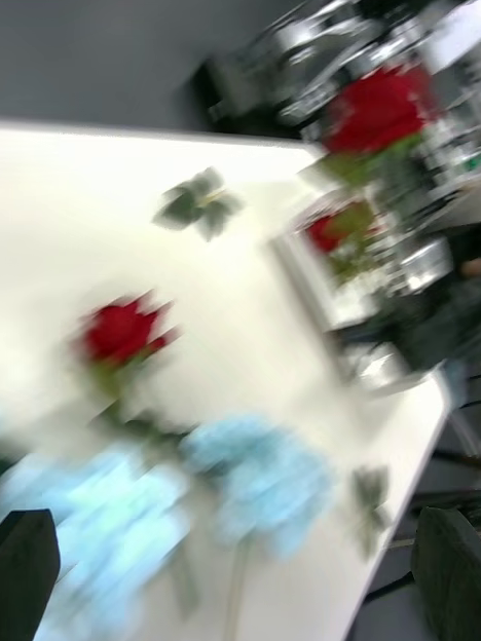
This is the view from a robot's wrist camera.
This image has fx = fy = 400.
Where along the depth axis is pixel (299, 116), counting from the camera (m)? No need to be exact. about 2.16 m
Length of the straight line joining pixel (383, 548) and pixel (270, 70) (m)? No need to be exact. about 2.04 m
Which of the two, pixel (284, 602) or pixel (270, 70), is further from the camera? pixel (270, 70)
Give me the depth of pixel (329, 213). (in m) No need to be exact. about 0.76 m
